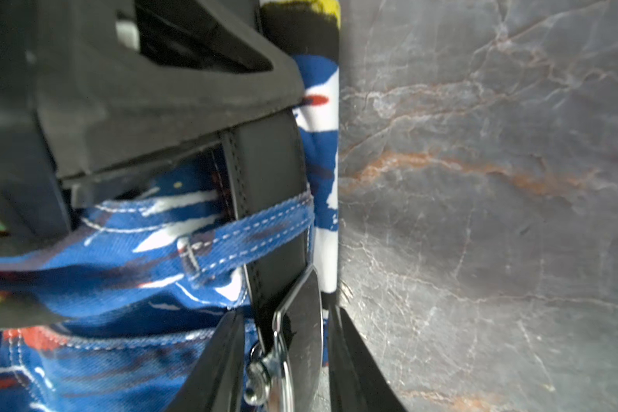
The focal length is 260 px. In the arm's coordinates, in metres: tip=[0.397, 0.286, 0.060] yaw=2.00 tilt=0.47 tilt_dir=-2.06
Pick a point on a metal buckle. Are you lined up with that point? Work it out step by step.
Metal buckle: pixel (301, 348)
Spot straight below the gripper: (283, 338)
Offset right in the image ≈ 0.006 m
Offset up in the image ≈ -0.007 m
Image right, in the arm's axes = (cos(yaw), sin(yaw)) = (cos(2.00), sin(2.00)) = (-0.416, 0.909)
Image up, in the arm's axes = (-sin(yaw), cos(yaw)) = (-0.909, -0.416)
Move = offset right × image right + offset up × image up = 0.006 × (-0.416, 0.909) + (-0.007) × (-0.909, -0.416) = (0.004, 0.008) m
Goal = tip + move = (0.397, 0.286) + (0.004, 0.008) = (0.401, 0.294) m
Length of the move = √(0.004² + 0.008²) = 0.009 m
Lined up (within 0.02 m)? 0.009 < 0.02, so yes
